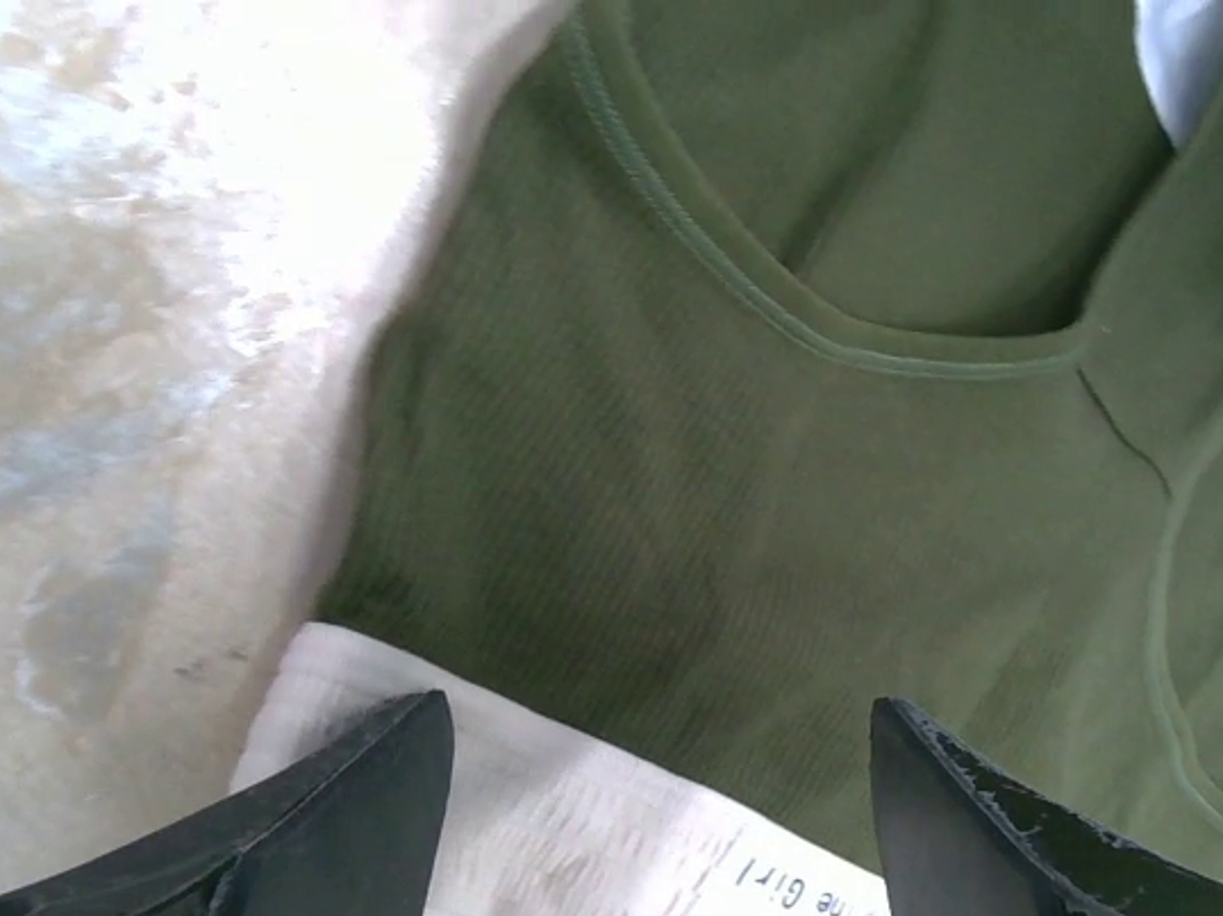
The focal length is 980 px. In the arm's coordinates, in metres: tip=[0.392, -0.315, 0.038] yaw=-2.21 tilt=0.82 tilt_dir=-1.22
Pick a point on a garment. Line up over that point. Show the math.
Garment: at (844, 430)
Going straight down, the gripper lands at: (593, 671)
Offset right in the picture ~ 0.054 m
Offset up in the picture ~ 0.040 m
Picture right, in the arm's axes = (cos(yaw), sin(yaw)) = (cos(-2.21), sin(-2.21)) = (-0.597, -0.803)
Picture up, in the arm's axes = (-sin(yaw), cos(yaw)) = (0.803, -0.597)
Move = offset right * picture right + offset up * picture up = 0.054 * (-0.597, -0.803) + 0.040 * (0.803, -0.597) = (0.000, -0.067) m
Goal = tip + move = (0.392, -0.315) + (0.000, -0.067) = (0.392, -0.382) m
Distance to move = sqrt(0.000**2 + (-0.067)**2) = 0.067 m
Lined up to begin with (within 0.02 m)? 0.067 >= 0.02, so no
